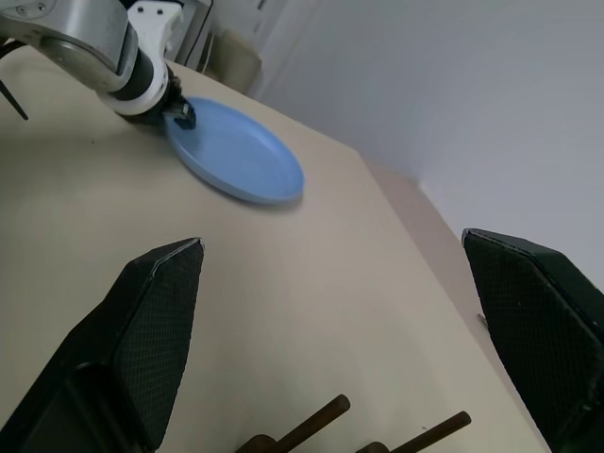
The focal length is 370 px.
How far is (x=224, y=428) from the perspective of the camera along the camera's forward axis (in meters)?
0.227

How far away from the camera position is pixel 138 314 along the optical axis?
63 mm

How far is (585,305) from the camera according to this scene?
0.203 ft

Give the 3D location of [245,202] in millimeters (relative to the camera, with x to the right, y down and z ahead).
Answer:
(-58, -27, 422)

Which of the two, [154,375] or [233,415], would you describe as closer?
[154,375]

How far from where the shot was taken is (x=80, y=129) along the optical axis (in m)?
0.354

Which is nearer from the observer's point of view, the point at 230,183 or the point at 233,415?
the point at 233,415

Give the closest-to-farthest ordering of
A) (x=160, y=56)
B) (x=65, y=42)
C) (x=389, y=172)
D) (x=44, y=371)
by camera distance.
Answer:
(x=44, y=371) < (x=65, y=42) < (x=160, y=56) < (x=389, y=172)

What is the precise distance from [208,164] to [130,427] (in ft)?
1.231

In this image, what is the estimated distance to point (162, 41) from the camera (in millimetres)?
333

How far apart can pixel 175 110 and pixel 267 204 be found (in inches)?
5.65

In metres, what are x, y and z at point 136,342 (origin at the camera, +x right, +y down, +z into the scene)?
(-0.027, 0.020, 0.063)

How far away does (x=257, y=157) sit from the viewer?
50.7 cm

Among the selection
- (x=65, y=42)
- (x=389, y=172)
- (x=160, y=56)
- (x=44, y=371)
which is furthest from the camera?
(x=389, y=172)

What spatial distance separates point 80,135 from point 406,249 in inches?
17.66

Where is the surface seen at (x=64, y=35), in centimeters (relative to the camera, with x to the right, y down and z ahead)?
(-14.3, -11.8, 22.7)

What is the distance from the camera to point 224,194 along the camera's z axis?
0.409 m

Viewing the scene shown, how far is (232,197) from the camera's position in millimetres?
412

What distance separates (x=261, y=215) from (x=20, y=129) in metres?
0.235

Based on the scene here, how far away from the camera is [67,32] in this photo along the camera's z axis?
227 millimetres

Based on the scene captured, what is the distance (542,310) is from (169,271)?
7.3 centimetres

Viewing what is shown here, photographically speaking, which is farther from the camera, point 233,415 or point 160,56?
point 160,56
